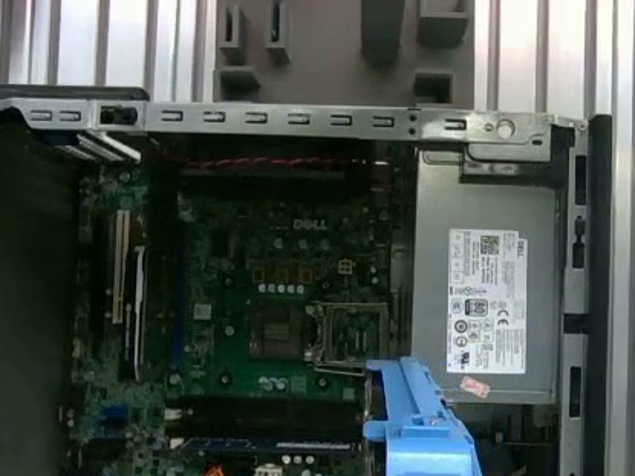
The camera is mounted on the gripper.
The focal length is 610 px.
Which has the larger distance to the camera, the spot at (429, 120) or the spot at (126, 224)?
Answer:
The spot at (126, 224)
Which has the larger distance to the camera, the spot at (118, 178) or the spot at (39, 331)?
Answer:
The spot at (118, 178)
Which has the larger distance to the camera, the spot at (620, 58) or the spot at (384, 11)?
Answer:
The spot at (620, 58)
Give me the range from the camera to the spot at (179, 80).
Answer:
51.4 cm
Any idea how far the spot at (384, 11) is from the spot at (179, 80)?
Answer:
19.0 cm
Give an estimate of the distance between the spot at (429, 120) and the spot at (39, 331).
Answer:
29.7 cm
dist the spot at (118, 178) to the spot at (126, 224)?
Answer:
4.0 cm
